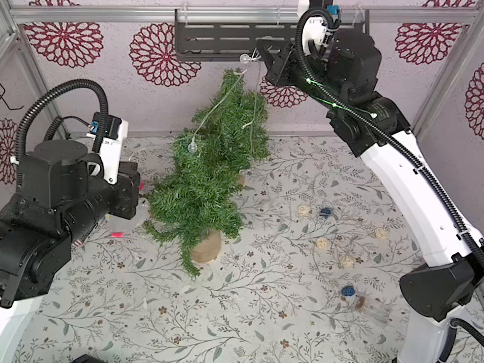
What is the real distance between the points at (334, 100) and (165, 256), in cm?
60.7
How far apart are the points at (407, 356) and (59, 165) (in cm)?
63.7
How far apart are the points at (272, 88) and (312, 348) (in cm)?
73.1
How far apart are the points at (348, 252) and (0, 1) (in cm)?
106.4
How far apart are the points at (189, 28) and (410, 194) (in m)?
0.69
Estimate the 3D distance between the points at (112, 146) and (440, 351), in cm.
60.1
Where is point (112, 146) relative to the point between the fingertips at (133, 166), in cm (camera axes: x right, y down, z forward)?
-0.3, -2.7, -10.7
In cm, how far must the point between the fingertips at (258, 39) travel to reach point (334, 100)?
19.5
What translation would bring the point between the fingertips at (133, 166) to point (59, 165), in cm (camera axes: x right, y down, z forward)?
-2.6, 0.1, -22.1
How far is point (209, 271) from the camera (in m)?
0.93
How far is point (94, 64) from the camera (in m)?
1.08
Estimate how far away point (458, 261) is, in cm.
46.3
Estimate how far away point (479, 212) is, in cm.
98.3
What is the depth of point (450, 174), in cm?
111.6
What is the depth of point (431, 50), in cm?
105.2
